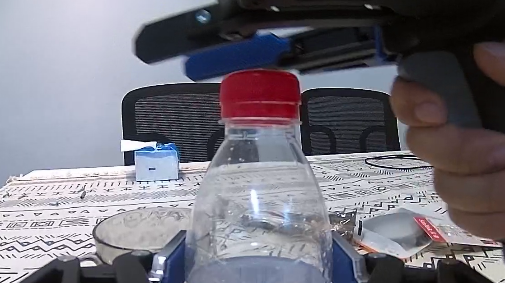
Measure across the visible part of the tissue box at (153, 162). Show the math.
Actual size ≈ 9.6 cm
Opposite edges: (135, 163), (179, 161)
Size in pixels = √((179 − 135)² + (163 − 161)²) = 44 px
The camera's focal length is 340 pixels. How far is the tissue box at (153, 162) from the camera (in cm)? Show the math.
Distance = focal length × actual size ÷ size in pixels = 340 × 9.6 ÷ 44 = 74.2 cm
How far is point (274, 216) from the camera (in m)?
0.124
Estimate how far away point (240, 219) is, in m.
0.124
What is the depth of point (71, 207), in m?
0.513
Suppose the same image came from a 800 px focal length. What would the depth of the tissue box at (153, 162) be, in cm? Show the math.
Distance = focal length × actual size ÷ size in pixels = 800 × 9.6 ÷ 44 = 174.5 cm
